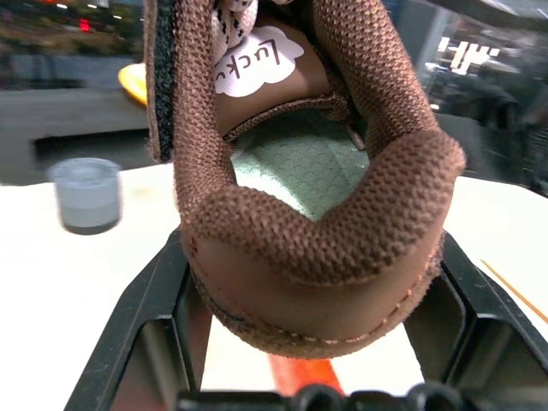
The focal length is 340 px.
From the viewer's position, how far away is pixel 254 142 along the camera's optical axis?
3.92 inches

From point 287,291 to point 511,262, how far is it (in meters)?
0.463

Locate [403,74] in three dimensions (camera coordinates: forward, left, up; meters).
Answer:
(0.067, -0.026, 0.026)

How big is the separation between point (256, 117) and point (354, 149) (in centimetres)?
2.8

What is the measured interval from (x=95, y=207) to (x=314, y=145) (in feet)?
0.938

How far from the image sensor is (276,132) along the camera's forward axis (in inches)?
3.91

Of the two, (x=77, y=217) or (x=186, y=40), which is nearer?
(x=186, y=40)

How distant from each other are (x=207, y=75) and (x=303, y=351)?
2.29 inches

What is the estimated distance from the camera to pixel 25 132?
34.9 cm

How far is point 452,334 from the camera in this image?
0.067 m

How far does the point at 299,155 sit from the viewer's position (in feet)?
0.320

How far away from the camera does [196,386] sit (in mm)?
69

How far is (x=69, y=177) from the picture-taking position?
30.5 cm

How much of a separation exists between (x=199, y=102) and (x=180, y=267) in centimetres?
3.5

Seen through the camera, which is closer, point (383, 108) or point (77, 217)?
point (383, 108)

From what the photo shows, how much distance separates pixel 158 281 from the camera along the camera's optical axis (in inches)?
2.73

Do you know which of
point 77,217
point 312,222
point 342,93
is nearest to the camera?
point 312,222

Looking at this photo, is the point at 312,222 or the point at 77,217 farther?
the point at 77,217

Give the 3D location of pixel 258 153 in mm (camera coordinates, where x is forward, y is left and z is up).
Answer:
(99, 5, 15)

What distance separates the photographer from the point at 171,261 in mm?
75

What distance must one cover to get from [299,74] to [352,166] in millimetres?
28

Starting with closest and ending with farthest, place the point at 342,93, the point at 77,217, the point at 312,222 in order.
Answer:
the point at 312,222 < the point at 342,93 < the point at 77,217

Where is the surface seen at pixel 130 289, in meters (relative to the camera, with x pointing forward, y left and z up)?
(0.068, 0.029, -0.017)
